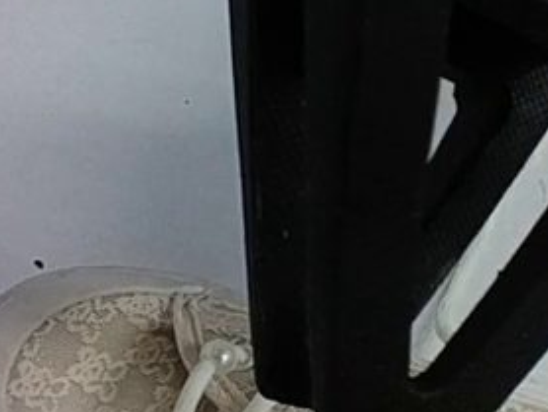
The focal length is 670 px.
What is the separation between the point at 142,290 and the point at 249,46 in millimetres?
114

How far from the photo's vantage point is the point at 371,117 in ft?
0.212

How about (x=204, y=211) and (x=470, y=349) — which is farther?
(x=204, y=211)

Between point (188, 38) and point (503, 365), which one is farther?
point (188, 38)

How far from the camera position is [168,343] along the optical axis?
0.197m

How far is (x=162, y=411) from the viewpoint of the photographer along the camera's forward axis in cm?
18.7

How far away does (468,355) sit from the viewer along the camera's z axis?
3.14 inches

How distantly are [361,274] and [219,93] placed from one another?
9.79 inches

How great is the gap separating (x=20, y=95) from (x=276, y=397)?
0.278 metres

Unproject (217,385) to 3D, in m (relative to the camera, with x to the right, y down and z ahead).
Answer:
(-0.015, 0.047, 0.171)

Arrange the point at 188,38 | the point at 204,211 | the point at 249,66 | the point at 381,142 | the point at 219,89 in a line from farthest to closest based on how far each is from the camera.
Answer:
the point at 188,38 → the point at 219,89 → the point at 204,211 → the point at 249,66 → the point at 381,142

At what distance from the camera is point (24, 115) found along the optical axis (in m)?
0.320

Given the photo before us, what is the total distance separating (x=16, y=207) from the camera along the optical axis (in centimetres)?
28.4

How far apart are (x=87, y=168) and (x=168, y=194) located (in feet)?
0.143

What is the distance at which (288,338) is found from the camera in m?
0.099

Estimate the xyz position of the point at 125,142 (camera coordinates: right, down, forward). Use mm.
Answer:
(-68, -27, 299)

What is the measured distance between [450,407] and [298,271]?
0.031 meters

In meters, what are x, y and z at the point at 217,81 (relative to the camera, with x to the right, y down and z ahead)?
(-0.027, -0.059, 0.316)

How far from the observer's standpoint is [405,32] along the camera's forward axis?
6.1 centimetres

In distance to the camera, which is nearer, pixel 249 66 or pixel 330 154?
pixel 330 154

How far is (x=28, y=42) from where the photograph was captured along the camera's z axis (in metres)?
0.356

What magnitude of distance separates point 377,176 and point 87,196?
23.4 cm

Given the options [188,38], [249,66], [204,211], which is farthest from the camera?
[188,38]
